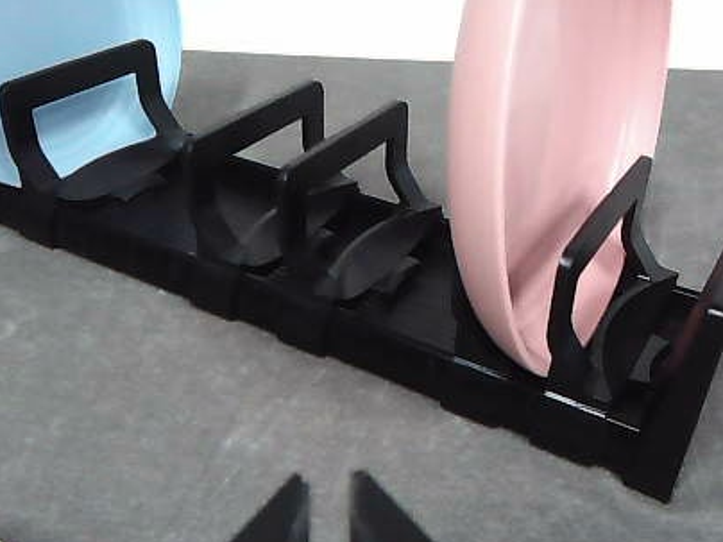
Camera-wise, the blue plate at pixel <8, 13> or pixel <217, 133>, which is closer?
Pixel <217, 133>
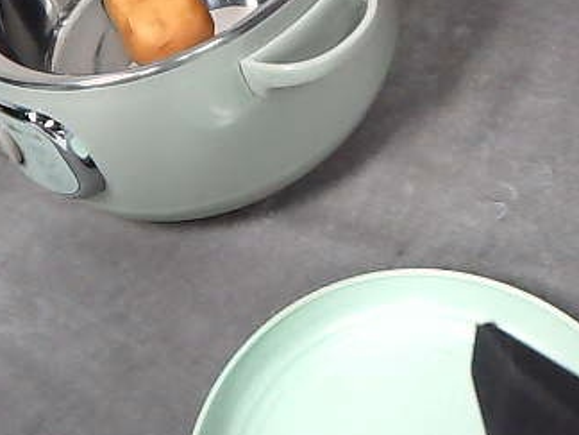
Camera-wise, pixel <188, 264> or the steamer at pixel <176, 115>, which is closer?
The steamer at pixel <176, 115>
